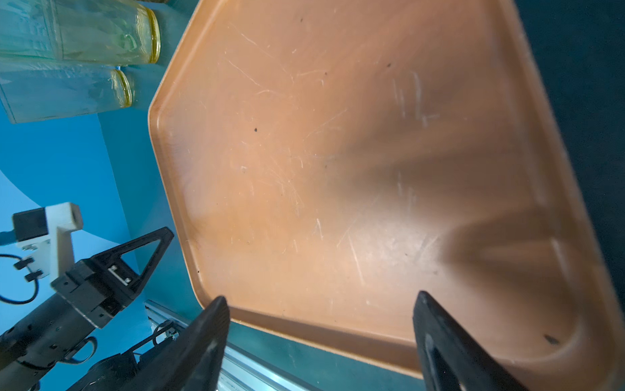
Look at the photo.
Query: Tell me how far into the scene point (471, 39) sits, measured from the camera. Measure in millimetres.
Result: 85
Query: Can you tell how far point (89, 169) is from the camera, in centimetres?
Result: 60.5
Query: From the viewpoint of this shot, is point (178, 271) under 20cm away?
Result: No
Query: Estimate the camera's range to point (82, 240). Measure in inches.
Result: 23.5
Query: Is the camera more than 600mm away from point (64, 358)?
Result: No
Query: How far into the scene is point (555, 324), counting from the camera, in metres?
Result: 0.092
